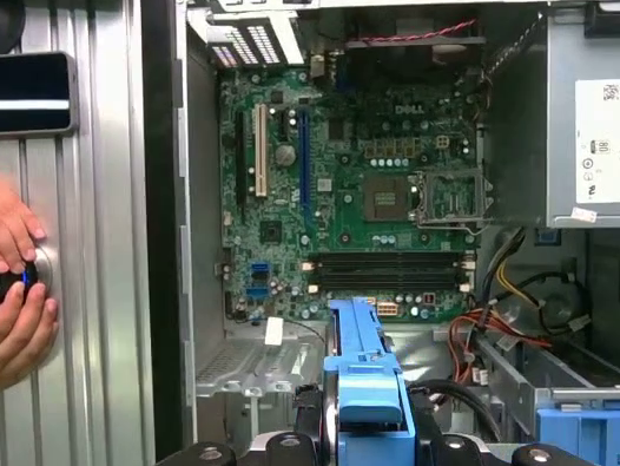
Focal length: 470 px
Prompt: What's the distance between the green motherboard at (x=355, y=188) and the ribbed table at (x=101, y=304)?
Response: 290 mm

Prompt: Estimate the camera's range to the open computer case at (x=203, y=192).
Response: 412 mm

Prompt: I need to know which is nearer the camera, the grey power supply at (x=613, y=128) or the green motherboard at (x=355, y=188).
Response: the grey power supply

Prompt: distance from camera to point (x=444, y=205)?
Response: 435 mm

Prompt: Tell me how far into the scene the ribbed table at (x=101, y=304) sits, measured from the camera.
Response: 494 mm

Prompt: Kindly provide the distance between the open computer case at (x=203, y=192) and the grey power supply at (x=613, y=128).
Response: 314 mm

